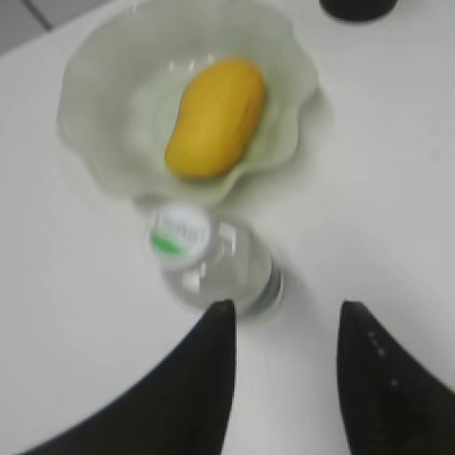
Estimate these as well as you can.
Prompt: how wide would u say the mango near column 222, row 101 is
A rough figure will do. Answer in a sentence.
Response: The span of the mango near column 222, row 101 from edge to edge is 0.06 meters.

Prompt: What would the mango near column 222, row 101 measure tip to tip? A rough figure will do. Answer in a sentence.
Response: Physically, the mango near column 222, row 101 is about 0.10 meters in length.

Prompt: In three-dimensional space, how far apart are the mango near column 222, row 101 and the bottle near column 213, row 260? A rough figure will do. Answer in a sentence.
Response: The estimated distance from the bottle near column 213, row 260 to the mango near column 222, row 101 is 0.18 meters.

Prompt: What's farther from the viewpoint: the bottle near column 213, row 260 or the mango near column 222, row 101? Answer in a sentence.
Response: Ranking the bottle near column 213, row 260 and the mango near column 222, row 101 by depth, the farther comes out as the mango.

